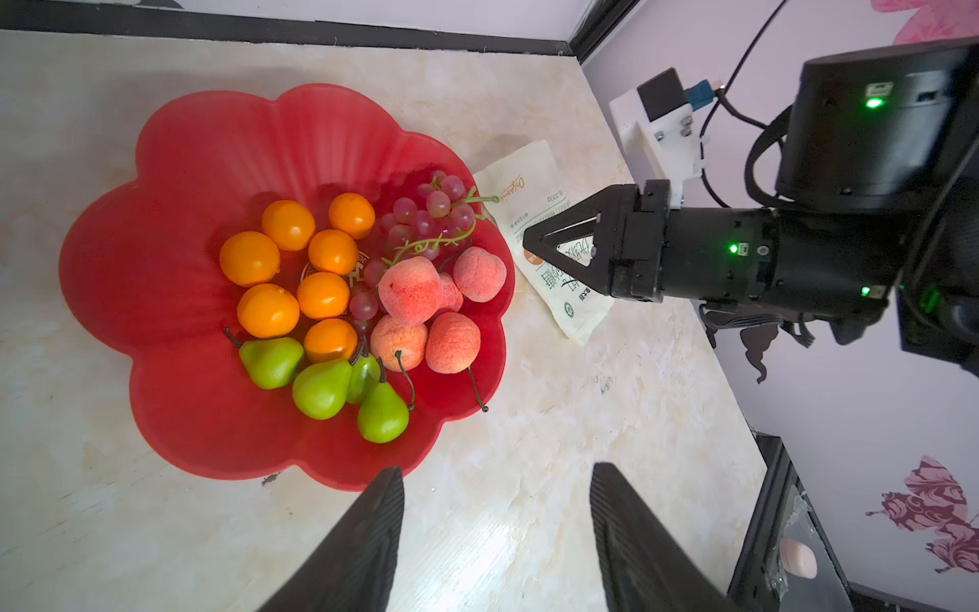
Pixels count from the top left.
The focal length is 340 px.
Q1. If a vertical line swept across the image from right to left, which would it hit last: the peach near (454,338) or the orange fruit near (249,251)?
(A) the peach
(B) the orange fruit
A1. B

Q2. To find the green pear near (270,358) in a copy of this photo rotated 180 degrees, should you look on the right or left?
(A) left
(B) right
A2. B

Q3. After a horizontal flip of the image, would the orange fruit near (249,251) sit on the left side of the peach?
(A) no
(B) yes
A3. A

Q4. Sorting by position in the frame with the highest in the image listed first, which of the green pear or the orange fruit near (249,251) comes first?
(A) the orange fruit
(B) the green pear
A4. A

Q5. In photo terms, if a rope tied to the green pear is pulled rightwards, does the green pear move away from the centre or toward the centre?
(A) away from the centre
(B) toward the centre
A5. B

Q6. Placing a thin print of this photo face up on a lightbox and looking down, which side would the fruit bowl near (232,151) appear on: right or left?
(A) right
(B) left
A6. B

